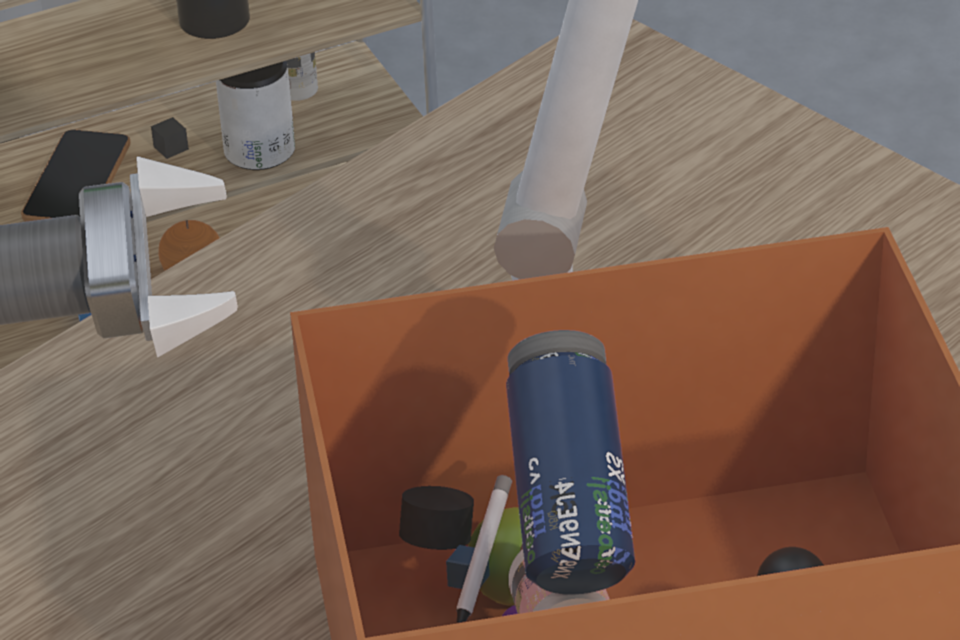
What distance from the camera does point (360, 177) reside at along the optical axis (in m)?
2.241

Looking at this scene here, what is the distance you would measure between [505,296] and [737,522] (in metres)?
0.260

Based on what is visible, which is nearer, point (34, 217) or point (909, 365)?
point (909, 365)

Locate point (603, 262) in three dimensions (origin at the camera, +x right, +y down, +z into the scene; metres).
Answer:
(0.097, -0.045, 2.145)

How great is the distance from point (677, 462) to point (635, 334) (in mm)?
126

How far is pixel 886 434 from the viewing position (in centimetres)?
187.5

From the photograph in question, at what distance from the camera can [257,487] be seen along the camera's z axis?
1.960 m

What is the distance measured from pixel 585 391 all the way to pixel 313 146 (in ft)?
4.092

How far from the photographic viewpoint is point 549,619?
1552 mm

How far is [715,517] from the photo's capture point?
1.916 metres

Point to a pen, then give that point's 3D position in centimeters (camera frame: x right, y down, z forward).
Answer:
[483, 548], at (0.2, 14.9, 178.4)

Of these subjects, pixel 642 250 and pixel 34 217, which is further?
pixel 34 217

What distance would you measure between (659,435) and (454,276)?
31.0 cm

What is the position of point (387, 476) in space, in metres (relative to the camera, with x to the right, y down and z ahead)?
(-0.063, 0.107, 1.865)

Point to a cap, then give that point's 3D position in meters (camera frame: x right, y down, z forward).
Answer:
(436, 517), at (-0.029, 0.131, 1.810)

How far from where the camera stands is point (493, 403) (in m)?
1.840

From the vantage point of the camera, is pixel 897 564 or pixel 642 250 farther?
pixel 642 250

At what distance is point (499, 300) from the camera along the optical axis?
178.4 cm

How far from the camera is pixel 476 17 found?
3833 mm
